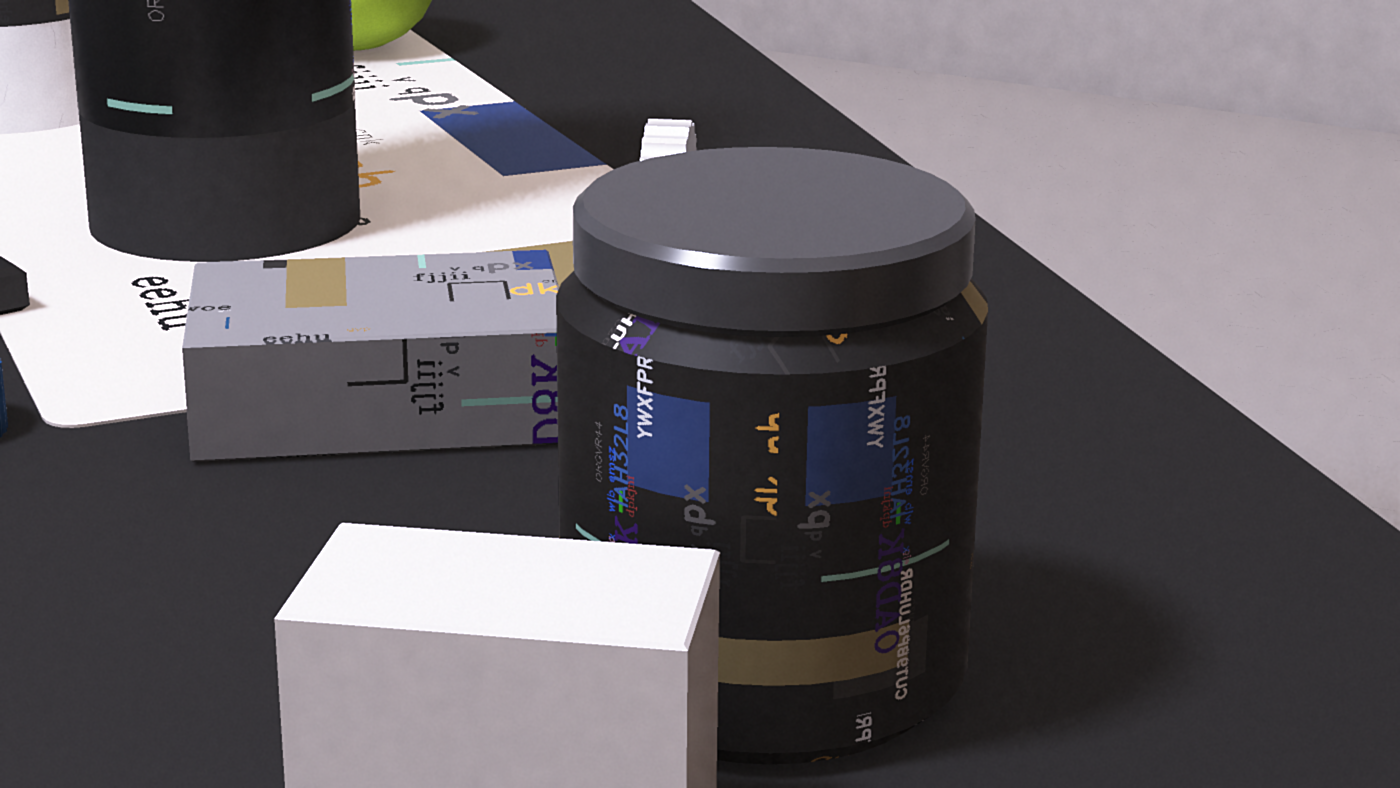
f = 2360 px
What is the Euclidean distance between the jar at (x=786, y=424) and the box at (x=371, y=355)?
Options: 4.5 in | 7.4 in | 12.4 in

7.4 in

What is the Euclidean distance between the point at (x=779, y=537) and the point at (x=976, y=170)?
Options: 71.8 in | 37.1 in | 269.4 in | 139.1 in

139.1 in

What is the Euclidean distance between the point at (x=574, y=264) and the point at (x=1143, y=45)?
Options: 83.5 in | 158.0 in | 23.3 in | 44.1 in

158.0 in

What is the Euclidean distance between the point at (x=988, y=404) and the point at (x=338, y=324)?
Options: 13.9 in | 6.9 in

6.9 in

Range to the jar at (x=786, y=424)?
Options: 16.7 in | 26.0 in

16.7 in

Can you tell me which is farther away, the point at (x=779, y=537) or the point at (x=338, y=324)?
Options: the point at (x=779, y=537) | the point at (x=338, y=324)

the point at (x=338, y=324)

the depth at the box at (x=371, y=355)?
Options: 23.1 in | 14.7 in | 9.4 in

23.1 in

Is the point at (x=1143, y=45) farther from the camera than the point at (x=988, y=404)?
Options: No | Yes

Yes

